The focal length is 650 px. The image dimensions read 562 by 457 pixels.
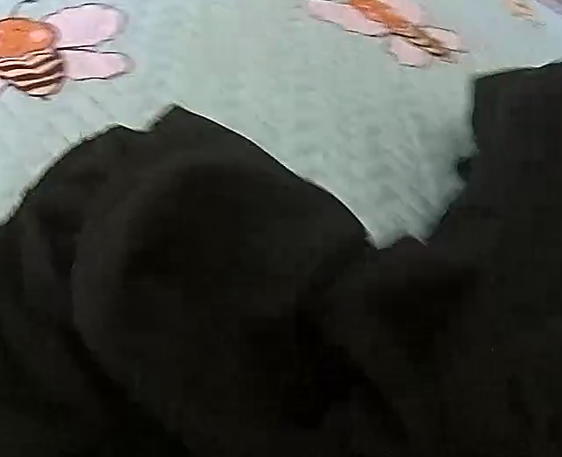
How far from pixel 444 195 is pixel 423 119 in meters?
0.09

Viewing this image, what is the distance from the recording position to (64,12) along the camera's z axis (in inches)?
14.96

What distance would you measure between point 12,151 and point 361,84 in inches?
9.86

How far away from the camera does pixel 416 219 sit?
33.9cm

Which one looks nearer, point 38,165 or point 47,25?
point 38,165

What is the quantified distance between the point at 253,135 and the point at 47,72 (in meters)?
0.12

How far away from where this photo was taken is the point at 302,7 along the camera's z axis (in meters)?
0.51

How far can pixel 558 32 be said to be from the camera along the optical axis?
844 millimetres

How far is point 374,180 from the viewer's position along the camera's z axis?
13.87 inches

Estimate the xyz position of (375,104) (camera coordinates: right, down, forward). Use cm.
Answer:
(6.2, -8.4, 42.3)

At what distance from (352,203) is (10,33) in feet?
0.72

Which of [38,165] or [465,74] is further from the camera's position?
[465,74]

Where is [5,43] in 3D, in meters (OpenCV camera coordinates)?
(-0.154, -0.110, 0.333)

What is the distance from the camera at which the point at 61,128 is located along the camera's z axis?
0.966 ft

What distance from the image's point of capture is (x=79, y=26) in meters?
0.37

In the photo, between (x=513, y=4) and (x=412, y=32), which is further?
(x=513, y=4)

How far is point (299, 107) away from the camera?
38.1 cm

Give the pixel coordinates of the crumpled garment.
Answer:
(295, 304)
